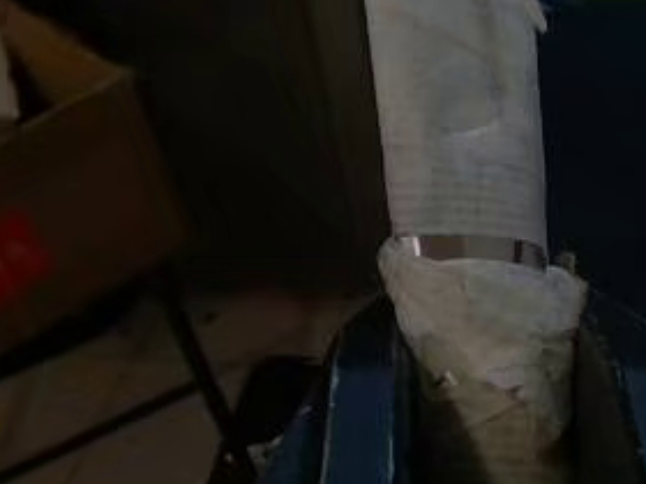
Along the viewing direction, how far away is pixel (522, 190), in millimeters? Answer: 96 mm
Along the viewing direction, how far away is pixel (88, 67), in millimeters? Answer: 748 mm
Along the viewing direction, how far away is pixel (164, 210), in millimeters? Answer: 780 mm
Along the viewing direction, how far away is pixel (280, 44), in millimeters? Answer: 963 mm
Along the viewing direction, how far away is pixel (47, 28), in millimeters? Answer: 795 mm
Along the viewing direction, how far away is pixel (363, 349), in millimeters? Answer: 90 mm
